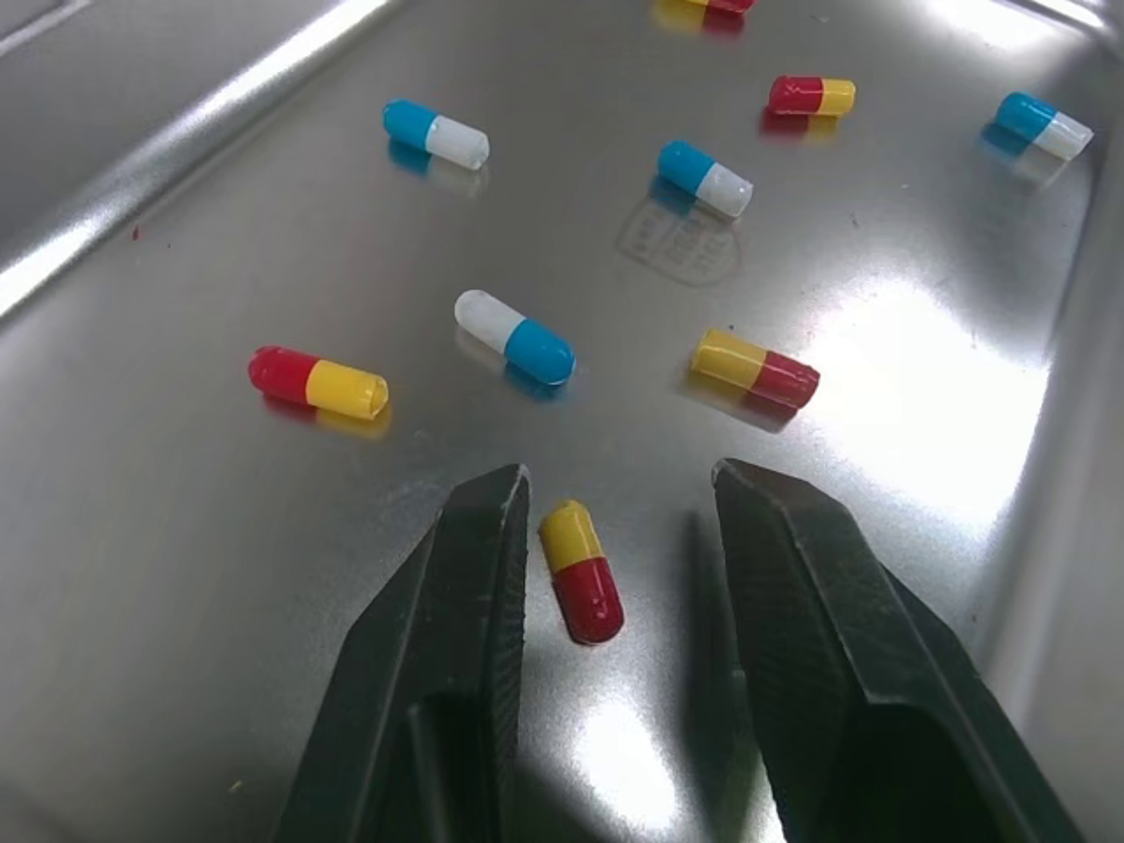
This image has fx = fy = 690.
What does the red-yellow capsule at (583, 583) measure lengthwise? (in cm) 2.0 cm
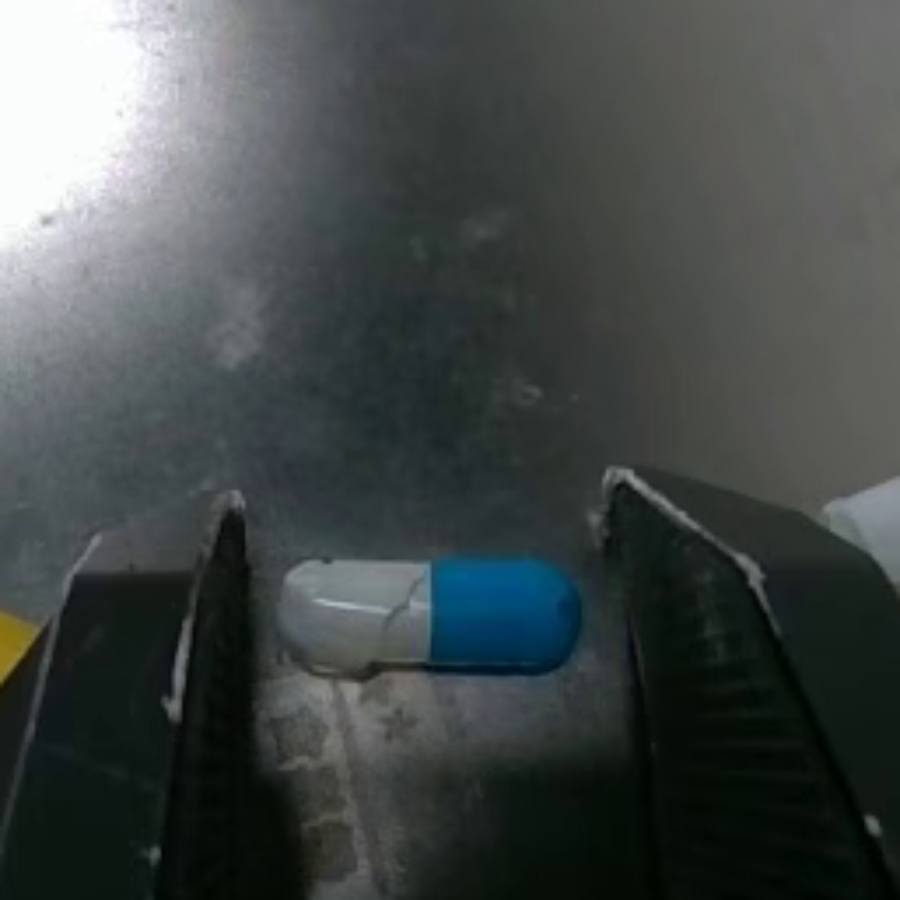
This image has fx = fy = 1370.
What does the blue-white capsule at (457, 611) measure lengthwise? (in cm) 2.2 cm
